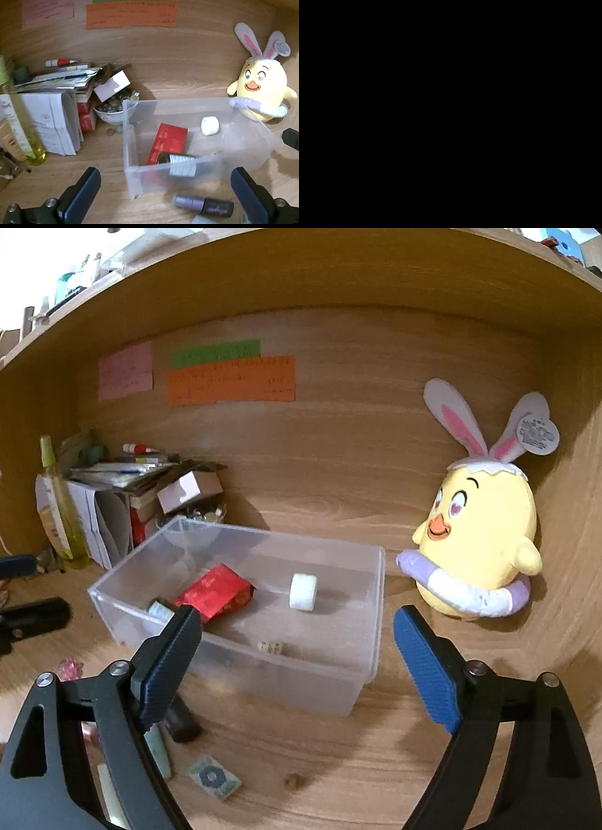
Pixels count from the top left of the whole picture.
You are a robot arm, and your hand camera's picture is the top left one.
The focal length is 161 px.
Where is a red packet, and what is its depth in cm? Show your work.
Position in the image: (167, 141)
Edges: (153, 142), (182, 152)
Span in pixels = sqrt((182 - 153)**2 + (152 - 142)**2) = 31 px
Real span ~ 5.6 cm
Distance from the camera = focal length * real span / span in pixels = 161 * 5.6 / 31 = 29.1 cm
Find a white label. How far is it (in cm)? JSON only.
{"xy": [179, 164], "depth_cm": 19.3}
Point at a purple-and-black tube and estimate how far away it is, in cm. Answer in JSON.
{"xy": [202, 205], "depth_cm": 19.9}
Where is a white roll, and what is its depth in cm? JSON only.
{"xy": [210, 126], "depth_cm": 33.0}
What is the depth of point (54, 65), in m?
0.291
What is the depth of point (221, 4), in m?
0.311
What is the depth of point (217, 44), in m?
0.383
